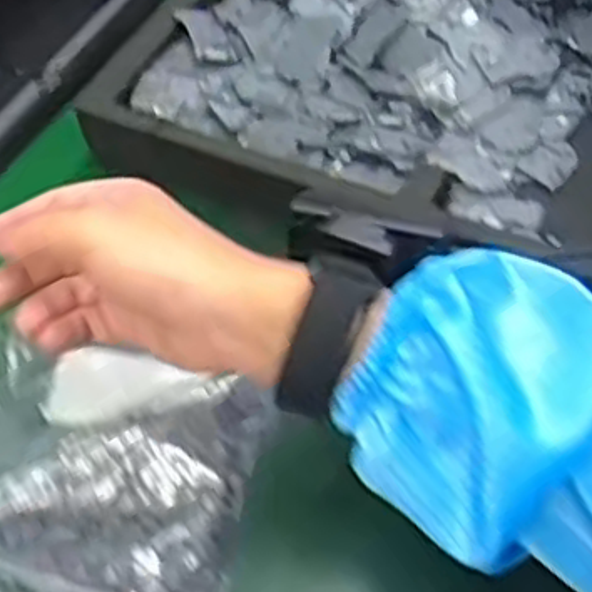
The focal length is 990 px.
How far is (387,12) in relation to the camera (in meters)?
0.611

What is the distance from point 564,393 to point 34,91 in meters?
0.415

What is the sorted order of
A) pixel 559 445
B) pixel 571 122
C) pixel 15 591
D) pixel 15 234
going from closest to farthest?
1. pixel 559 445
2. pixel 15 234
3. pixel 15 591
4. pixel 571 122

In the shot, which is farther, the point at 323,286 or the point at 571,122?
the point at 571,122

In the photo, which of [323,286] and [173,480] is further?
[173,480]

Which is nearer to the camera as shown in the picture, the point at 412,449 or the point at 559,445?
the point at 559,445

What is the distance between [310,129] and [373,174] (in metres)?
0.049

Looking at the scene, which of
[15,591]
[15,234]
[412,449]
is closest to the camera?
[412,449]

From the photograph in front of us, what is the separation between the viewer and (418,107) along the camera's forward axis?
1.913ft

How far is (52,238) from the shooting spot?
41.0cm

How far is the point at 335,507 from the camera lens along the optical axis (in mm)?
487

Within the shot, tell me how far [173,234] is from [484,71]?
27.8 centimetres

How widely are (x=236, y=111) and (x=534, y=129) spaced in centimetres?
18.0

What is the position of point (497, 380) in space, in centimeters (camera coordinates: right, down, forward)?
(7.3, 3.0, 35.5)

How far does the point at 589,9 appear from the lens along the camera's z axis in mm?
635

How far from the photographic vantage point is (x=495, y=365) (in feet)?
1.177

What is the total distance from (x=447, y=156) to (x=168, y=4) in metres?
0.229

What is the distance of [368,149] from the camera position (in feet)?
1.865

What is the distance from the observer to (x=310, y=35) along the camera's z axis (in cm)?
61.6

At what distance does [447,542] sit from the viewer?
1.251 feet

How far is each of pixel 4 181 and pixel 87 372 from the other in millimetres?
154

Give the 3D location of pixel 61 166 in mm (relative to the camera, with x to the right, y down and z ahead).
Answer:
(-142, -80, 613)

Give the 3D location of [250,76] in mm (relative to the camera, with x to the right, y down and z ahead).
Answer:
(-29, -136, 607)
